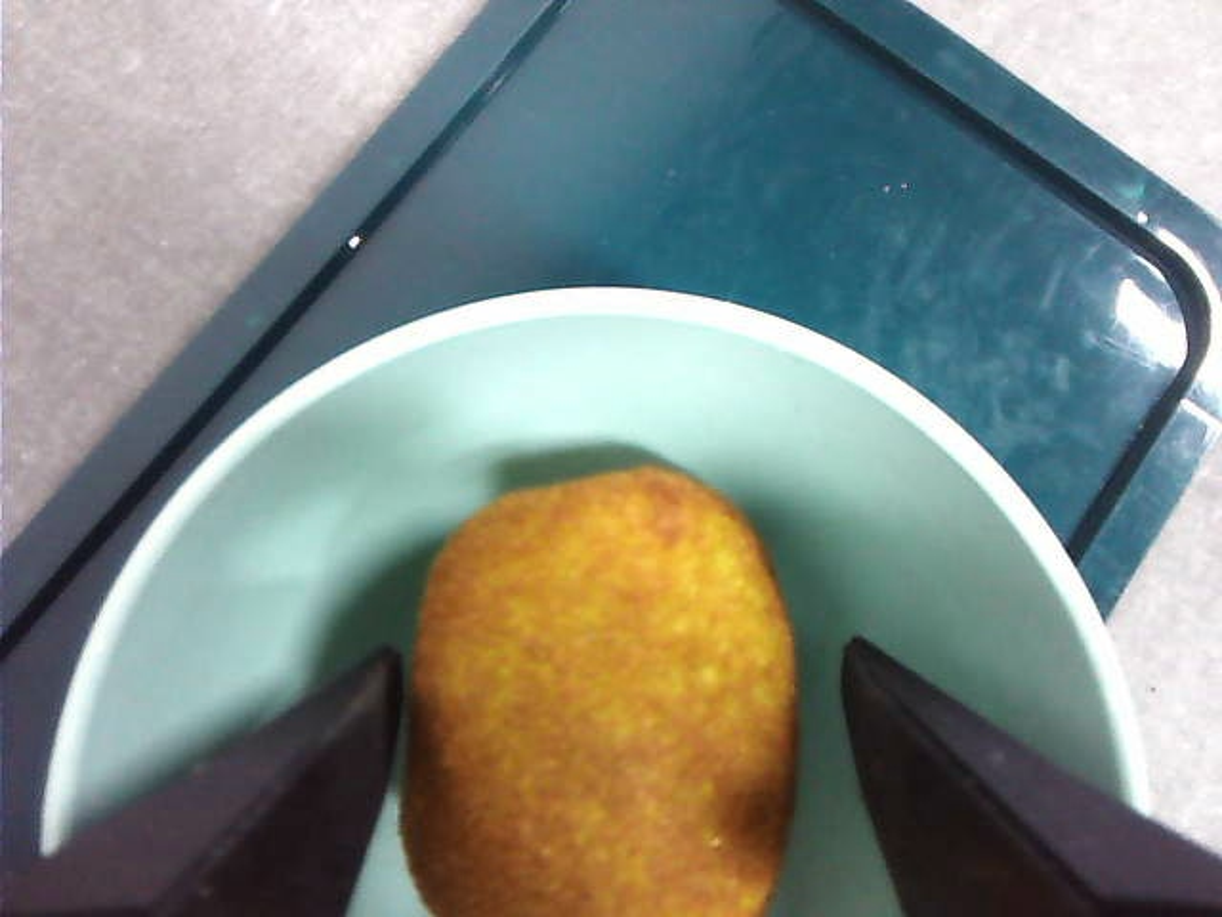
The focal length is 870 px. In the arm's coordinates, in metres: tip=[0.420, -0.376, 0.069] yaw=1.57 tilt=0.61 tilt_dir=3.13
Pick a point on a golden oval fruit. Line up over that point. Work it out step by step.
Golden oval fruit: pixel (602, 698)
Going straight down, the gripper lands at: (632, 668)
Error right in the picture ≈ -0.004 m
Error up in the picture ≈ -0.004 m
Picture right, in the arm's axes = (cos(yaw), sin(yaw)) = (cos(1.57), sin(1.57)) = (0.001, 1.000)
Picture up, in the arm's axes = (-sin(yaw), cos(yaw)) = (-1.000, 0.001)
Move = error right · picture right + error up · picture up = -0.004 · (0.001, 1.000) + (-0.004) · (-1.000, 0.001) = (0.004, -0.004) m
Target = tip + move = (0.420, -0.376) + (0.004, -0.004) = (0.424, -0.380) m
Length of the move = √(0.004² + (-0.004)²) = 0.006 m
Lined up before moving (within 0.02 m)? 0.006 < 0.02, so yes
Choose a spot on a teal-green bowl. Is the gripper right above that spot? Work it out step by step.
Teal-green bowl: pixel (289, 497)
Going straight down, the gripper lands at: (632, 668)
Error right in the picture ≈ -0.044 m
Error up in the picture ≈ 0.021 m
Picture right, in the arm's axes = (cos(yaw), sin(yaw)) = (cos(1.57), sin(1.57)) = (0.001, 1.000)
Picture up, in the arm's axes = (-sin(yaw), cos(yaw)) = (-1.000, 0.001)
Move = error right · picture right + error up · picture up = -0.044 · (0.001, 1.000) + 0.021 · (-1.000, 0.001) = (-0.021, -0.044) m
Target = tip + move = (0.420, -0.376) + (-0.021, -0.044) = (0.399, -0.420) m
Length of the move = √((-0.021)² + (-0.044)²) = 0.049 m
Lined up (within 0.02 m)? 0.049 ≥ 0.02, so no
